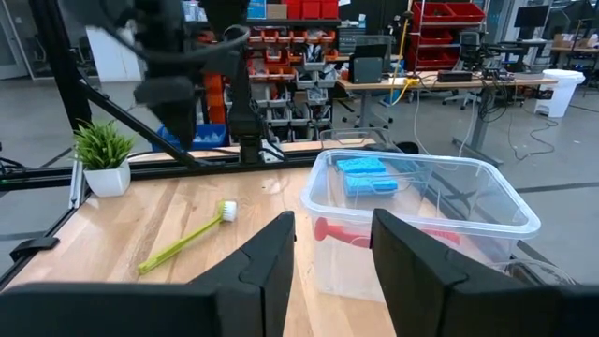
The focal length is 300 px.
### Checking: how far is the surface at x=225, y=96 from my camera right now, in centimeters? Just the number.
231.3

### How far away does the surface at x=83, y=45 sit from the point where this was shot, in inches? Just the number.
193.6

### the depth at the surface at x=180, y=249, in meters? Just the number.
0.502

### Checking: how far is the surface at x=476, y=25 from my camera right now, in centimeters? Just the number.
447.2

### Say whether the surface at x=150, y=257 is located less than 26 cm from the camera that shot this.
nope

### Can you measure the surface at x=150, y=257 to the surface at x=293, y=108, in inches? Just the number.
79.3

